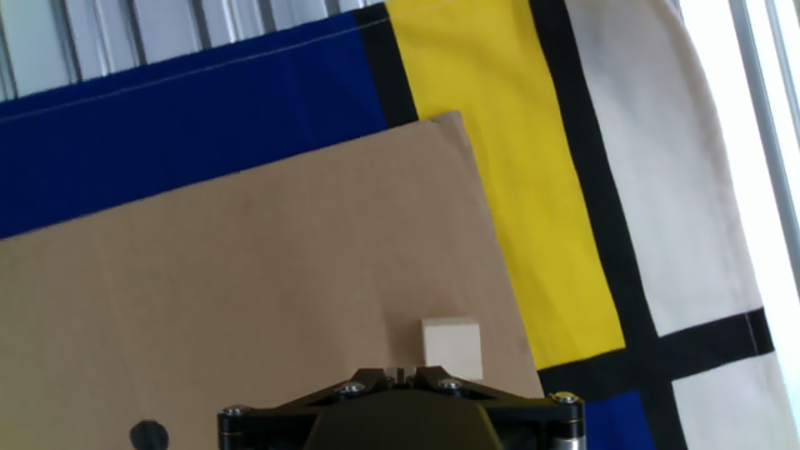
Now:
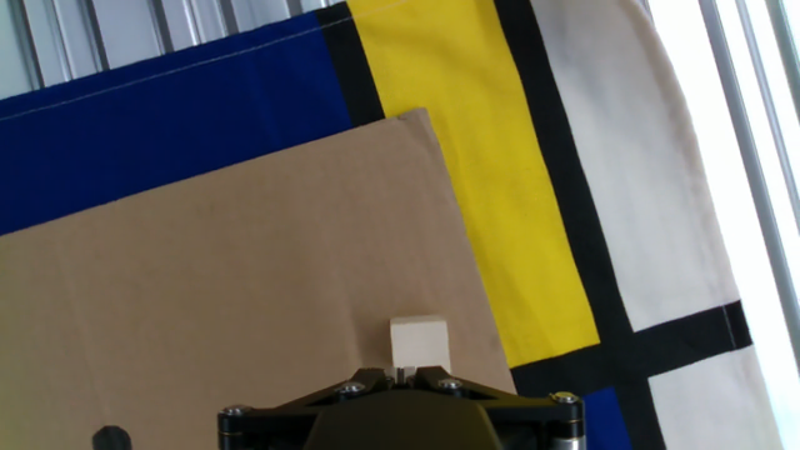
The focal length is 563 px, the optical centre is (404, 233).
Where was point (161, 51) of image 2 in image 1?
[199, 48]
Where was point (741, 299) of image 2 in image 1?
[764, 306]
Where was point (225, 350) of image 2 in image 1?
[257, 346]
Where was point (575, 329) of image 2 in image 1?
[602, 333]
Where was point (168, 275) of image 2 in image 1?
[202, 271]
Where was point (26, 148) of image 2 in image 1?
[62, 141]
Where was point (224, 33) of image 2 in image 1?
[262, 30]
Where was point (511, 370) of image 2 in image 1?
[539, 372]
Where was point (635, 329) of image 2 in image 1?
[660, 334]
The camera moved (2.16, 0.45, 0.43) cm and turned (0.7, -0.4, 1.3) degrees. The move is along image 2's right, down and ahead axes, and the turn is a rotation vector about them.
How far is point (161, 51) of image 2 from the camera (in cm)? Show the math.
Same point in image 1: (199, 48)
Lens distortion: small
Corrected for the turn = (199, 48) rotated by (-0.7, 0.4, -1.3) degrees = (200, 61)
Shift in x = 200 - 161 = 39 px
Pixels from centre = 200 - 404 = -204 px
Depth = (focal length * move right - pixels from centre * move ahead) / shift = (563 * 2.16 - (-204) * 0.43) / 39 = (1216.08 - (-87.72)) / 39 = 1303.8 / 39 = 33.4 cm
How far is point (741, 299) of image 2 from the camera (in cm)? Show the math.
Same point in image 1: (764, 306)
Lens distortion: small
Corrected for the turn = (764, 306) rotated by (-0.7, 0.4, -1.3) degrees = (772, 305)
Shift in x = 772 - 741 = 31 px
Pixels from centre = 772 - 404 = 368 px
Depth = (focal length * move right - pixels from centre * move ahead) / shift = (563 * 2.16 - 368 * 0.43) / 31 = (1216.08 - 158.24) / 31 = 1057.84 / 31 = 34.1 cm
